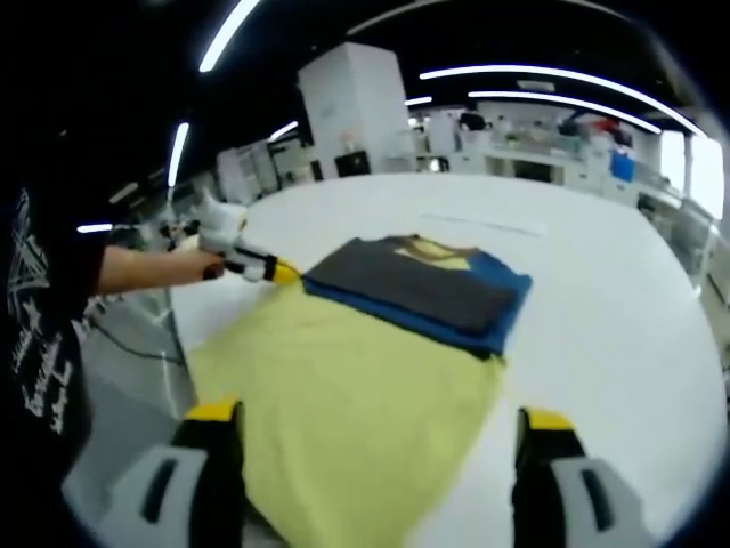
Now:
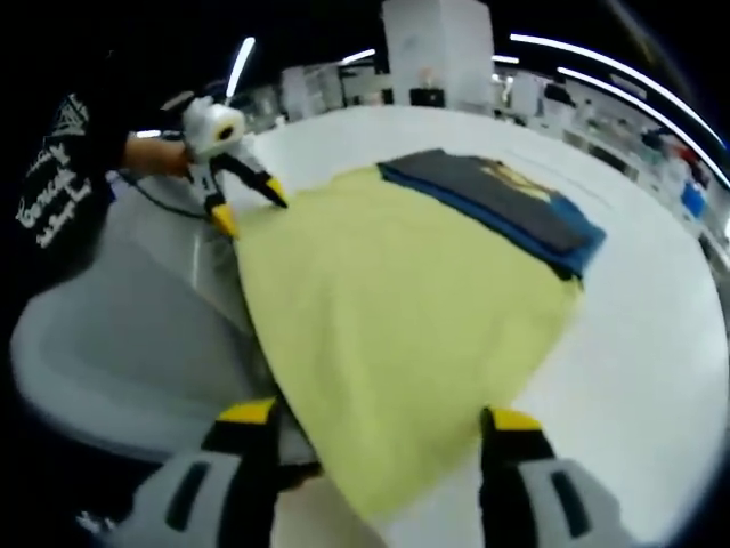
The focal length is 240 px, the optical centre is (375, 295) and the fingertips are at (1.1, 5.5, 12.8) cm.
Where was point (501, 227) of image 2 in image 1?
[415, 325]
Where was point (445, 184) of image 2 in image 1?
[359, 288]
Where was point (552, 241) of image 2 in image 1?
[469, 323]
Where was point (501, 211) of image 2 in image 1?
[414, 306]
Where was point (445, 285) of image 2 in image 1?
[366, 406]
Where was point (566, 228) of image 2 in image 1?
[485, 296]
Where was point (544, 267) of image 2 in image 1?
[463, 354]
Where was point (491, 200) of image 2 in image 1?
[404, 294]
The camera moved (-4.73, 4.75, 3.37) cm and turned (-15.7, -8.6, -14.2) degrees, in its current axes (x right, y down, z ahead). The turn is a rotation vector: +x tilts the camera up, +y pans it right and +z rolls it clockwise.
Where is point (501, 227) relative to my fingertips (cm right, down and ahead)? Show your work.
Same point in image 1: (415, 325)
Lens distortion: too large to triangulate
Depth ≈ 21.6 cm
Right of the camera ≈ 13.0 cm
Down from the camera ≈ -7.0 cm
From the fingertips = (right, down, depth) − fingertips = (13.0, -7.0, 21.6) − (1.1, 5.5, 12.8) = (11.9, -12.5, 8.8) cm
Would the fingertips close on that exact spot? no
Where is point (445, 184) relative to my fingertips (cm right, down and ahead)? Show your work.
Same point in image 1: (359, 288)
Lens distortion: too large to triangulate
Depth ≈ 27.9 cm
Right of the camera ≈ 9.1 cm
Down from the camera ≈ -14.5 cm
From the fingertips = (right, down, depth) − fingertips = (9.1, -14.5, 27.9) − (1.1, 5.5, 12.8) = (8.0, -20.0, 15.1) cm
Would the fingertips close on that exact spot? no
